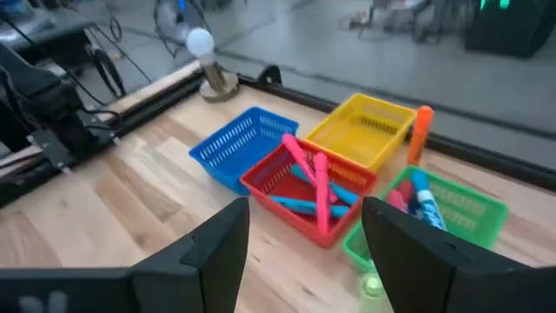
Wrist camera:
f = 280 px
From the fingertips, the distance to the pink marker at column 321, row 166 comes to 28.1 centimetres.
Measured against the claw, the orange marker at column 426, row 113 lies right.
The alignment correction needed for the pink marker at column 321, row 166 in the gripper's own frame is 4.7 centimetres to the right and 9.1 centimetres down.
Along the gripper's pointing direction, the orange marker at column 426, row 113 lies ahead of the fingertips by 23.7 centimetres.
